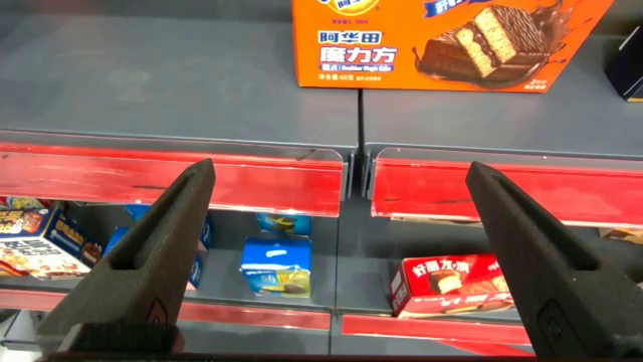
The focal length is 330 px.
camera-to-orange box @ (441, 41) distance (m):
0.207
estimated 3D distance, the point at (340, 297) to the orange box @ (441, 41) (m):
0.460
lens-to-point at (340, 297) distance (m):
0.561
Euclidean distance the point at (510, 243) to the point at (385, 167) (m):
0.115
